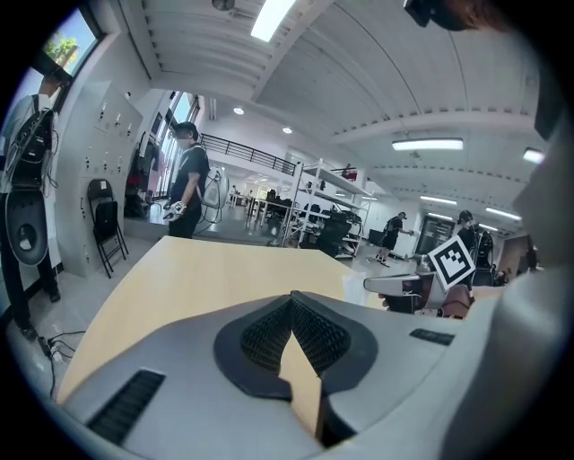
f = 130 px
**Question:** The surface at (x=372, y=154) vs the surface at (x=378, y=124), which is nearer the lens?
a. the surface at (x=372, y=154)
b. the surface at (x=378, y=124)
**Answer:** b

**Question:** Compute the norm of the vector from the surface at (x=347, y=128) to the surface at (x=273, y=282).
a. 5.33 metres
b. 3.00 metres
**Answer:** b

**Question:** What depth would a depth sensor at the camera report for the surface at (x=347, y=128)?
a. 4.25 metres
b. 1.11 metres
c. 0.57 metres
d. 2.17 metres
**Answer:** d

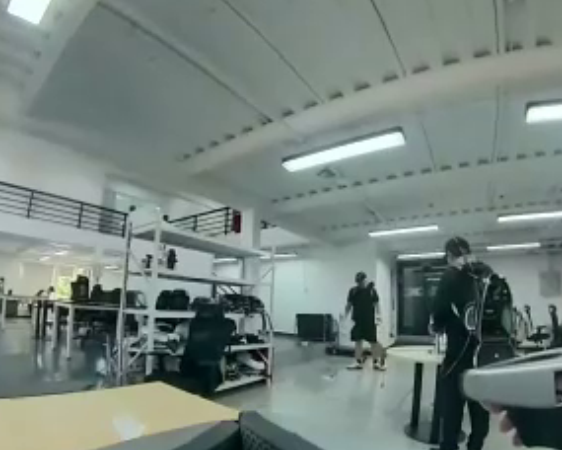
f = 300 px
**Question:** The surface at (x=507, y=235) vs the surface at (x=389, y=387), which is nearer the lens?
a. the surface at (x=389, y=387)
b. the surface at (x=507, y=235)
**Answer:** a

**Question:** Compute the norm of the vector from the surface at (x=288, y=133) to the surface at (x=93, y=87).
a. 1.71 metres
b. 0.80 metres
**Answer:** a

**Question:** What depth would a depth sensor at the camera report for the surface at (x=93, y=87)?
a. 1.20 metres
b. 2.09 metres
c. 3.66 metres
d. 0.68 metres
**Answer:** b

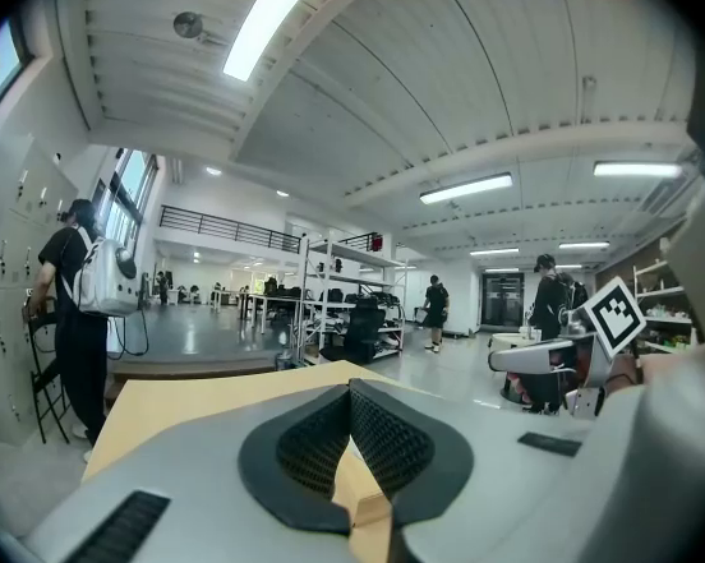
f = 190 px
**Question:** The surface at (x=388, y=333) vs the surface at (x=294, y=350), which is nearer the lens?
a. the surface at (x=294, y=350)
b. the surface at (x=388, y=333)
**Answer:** a

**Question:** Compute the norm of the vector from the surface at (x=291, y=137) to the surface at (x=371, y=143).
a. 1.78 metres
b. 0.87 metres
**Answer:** b

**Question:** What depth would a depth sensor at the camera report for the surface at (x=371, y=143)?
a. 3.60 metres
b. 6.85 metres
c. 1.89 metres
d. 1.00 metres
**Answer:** c

